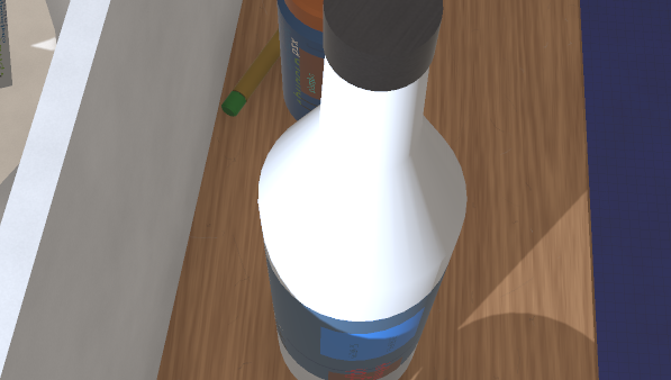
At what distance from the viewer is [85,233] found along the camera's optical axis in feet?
1.111

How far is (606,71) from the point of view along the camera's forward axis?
1509mm

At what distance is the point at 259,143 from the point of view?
55.5cm

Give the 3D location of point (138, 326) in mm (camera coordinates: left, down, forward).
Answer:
(93, 64, 439)

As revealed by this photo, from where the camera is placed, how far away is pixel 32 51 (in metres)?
0.563

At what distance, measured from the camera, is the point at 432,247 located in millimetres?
321

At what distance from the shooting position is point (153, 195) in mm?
432

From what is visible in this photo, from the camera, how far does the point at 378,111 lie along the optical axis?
0.834 ft

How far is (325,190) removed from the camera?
297mm

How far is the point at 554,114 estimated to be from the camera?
1.860 ft

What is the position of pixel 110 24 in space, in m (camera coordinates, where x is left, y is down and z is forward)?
(0.080, -0.059, 0.334)
